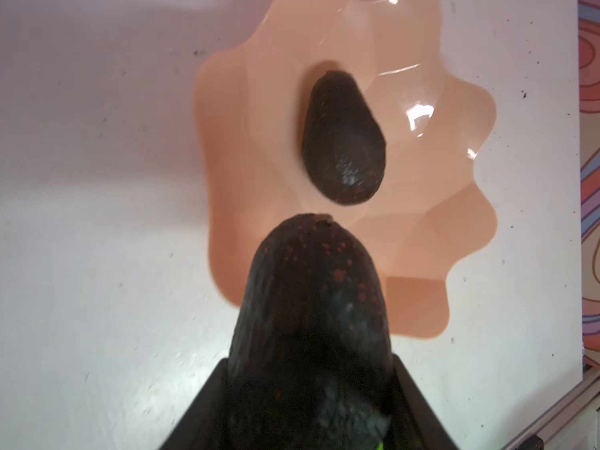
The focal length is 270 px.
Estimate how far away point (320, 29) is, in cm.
18.4
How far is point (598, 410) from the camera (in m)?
0.493
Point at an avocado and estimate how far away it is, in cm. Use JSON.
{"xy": [311, 354], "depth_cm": 6.6}
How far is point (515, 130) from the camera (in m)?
0.350
